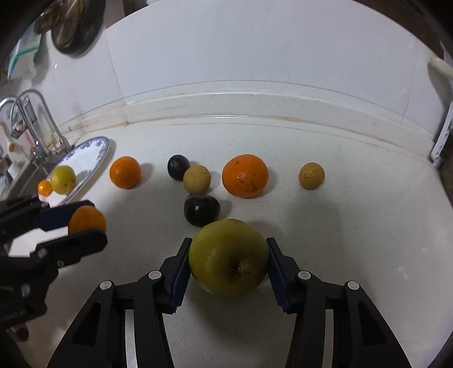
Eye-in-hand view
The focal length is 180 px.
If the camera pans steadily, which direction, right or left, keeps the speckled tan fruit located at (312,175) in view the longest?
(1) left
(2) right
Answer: 2
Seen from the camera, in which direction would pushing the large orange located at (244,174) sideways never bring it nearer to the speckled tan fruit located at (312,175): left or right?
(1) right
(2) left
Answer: 2
